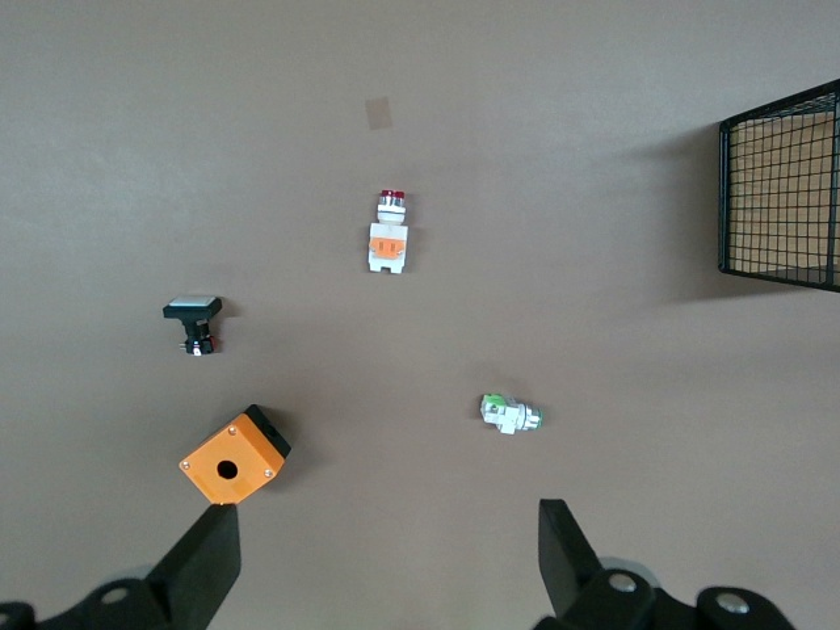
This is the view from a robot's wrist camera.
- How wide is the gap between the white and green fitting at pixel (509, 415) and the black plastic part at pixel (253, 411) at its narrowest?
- about 21.8 centimetres
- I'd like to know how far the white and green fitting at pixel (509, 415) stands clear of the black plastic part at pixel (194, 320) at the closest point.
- about 29.7 centimetres
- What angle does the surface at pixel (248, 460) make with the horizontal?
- about 3 degrees
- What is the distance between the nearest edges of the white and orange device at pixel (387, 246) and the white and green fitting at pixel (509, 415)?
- about 16.3 centimetres
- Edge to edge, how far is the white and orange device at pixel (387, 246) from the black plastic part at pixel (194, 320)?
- about 16.7 centimetres
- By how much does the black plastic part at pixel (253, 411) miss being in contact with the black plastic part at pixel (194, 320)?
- about 7.3 centimetres
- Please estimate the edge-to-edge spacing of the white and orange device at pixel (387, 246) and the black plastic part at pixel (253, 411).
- about 20.5 centimetres
